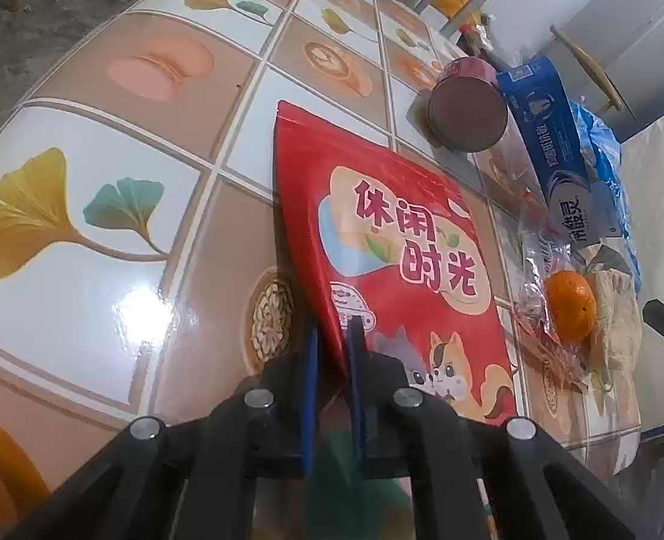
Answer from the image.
Query: Which of the blue box at [552, 146] and the red snack bag at [391, 241] is at the front, depth-wise?
Result: It looks like the red snack bag is nearer.
Query: Estimate how far from the lens the brown can at [465, 113] is.
Result: Estimated at 246 mm.
Query: I want to know how far the tiled table at [51, 194] is from the camera.
Result: About 90 mm from the camera.
